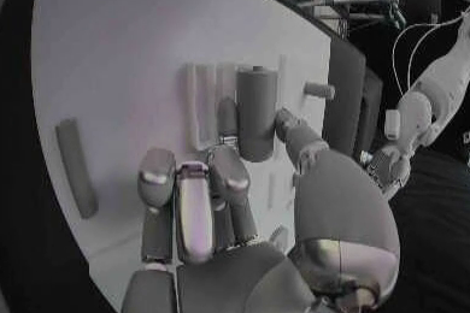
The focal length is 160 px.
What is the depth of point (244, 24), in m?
0.137
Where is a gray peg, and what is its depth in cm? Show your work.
Location: (256, 111)
Opposite edges: (238, 114), (275, 114)
Span in pixels = 275 − 238 = 37 px
Actual span ≈ 2.8 cm
Distance from the camera = focal length × actual span ÷ span in pixels = 160 × 2.8 ÷ 37 = 12.1 cm
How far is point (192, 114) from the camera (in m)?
0.119
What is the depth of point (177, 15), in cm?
9.5
